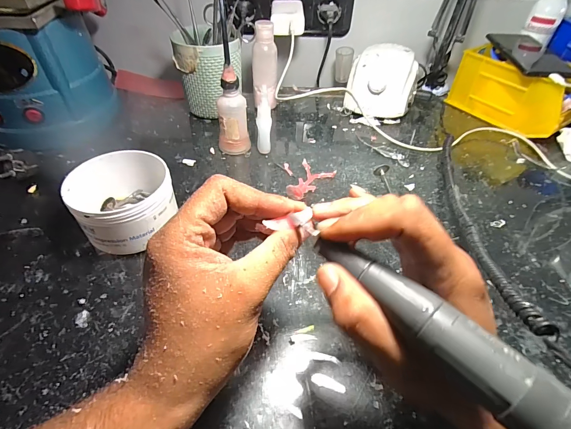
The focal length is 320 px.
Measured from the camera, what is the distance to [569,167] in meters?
0.456

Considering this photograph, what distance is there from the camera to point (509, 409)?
122mm

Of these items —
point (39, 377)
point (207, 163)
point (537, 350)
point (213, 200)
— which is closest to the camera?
point (213, 200)

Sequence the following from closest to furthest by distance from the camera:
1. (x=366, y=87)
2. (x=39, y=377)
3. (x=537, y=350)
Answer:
(x=39, y=377), (x=537, y=350), (x=366, y=87)

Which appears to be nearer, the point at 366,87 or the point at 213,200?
the point at 213,200

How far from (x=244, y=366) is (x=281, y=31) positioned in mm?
465

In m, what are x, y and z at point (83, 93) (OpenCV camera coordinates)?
(-0.258, -0.154, 0.410)

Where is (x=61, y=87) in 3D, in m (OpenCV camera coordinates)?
(-0.271, -0.153, 0.390)

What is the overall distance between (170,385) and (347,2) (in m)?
0.592

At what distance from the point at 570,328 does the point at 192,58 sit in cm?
50.1

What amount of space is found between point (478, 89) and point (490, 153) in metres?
0.123

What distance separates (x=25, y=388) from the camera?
0.227 metres

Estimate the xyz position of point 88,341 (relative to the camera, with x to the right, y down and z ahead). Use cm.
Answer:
(-15.5, 9.9, 25.3)

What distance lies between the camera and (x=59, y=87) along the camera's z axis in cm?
38.8

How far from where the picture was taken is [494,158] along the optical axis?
1.502 feet

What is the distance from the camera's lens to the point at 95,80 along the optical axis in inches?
16.65

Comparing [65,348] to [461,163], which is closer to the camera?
[65,348]

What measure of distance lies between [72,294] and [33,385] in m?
0.073

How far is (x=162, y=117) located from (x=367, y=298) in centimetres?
45.8

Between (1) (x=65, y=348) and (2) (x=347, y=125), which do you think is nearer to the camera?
(1) (x=65, y=348)

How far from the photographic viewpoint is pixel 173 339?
164mm

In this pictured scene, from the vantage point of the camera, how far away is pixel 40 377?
233mm

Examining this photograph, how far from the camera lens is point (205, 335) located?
0.164m
